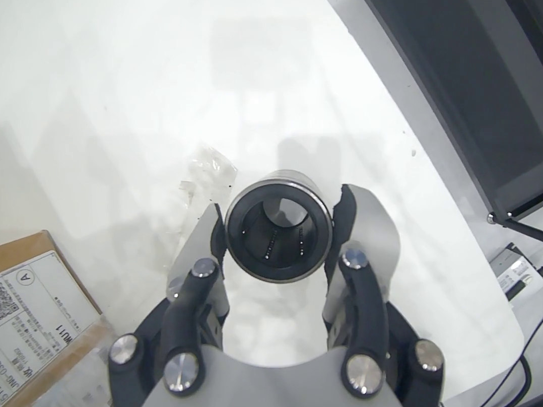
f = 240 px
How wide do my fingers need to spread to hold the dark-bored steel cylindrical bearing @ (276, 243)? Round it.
5 cm

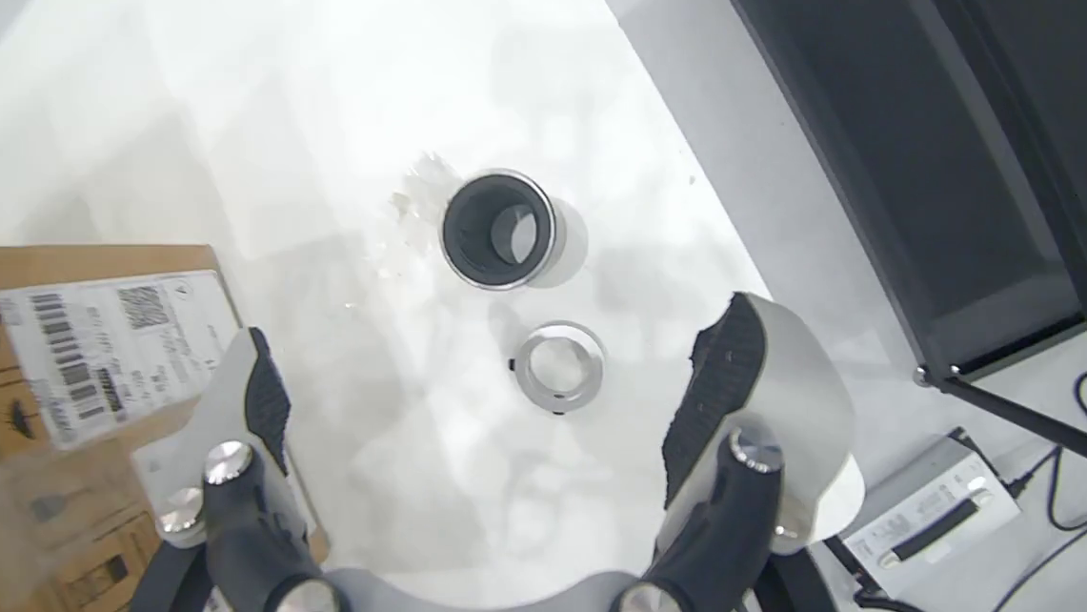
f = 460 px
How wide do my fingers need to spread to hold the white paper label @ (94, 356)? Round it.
7 cm

